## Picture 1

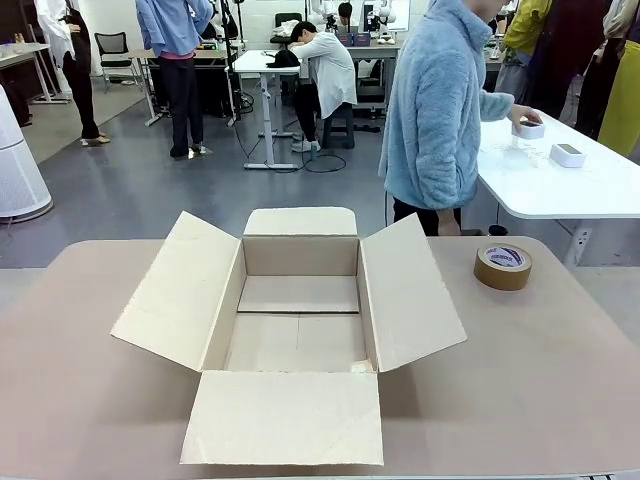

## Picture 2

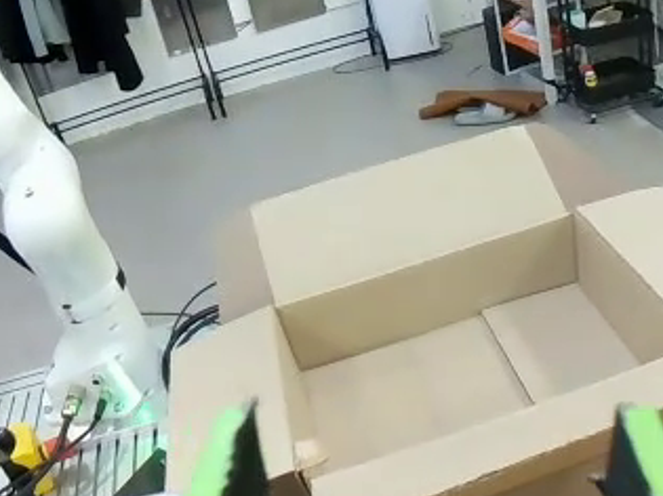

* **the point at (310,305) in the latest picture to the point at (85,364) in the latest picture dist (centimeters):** 42.7
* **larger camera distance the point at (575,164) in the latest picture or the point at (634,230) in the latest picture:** point at (575,164) in the latest picture
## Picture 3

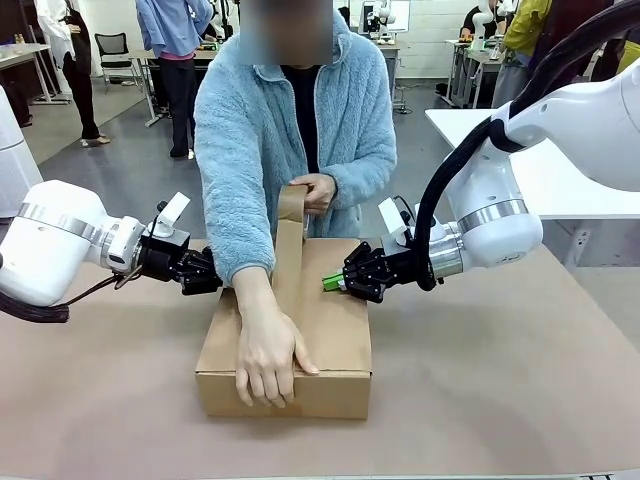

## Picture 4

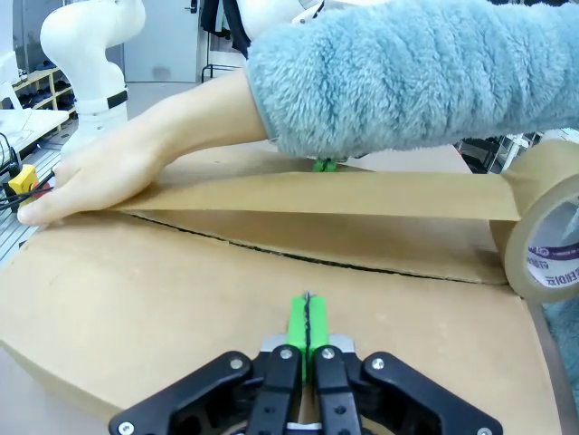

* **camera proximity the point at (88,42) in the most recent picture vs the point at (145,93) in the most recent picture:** point at (88,42) in the most recent picture
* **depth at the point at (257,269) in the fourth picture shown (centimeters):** 18.7
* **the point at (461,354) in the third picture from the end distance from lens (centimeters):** 81.3
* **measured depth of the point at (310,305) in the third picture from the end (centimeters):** 80.8
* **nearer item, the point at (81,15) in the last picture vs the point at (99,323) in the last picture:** point at (99,323) in the last picture
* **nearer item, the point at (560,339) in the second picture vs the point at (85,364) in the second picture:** point at (560,339) in the second picture
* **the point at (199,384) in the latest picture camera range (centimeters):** 8.3
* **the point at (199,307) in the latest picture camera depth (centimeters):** 15.4
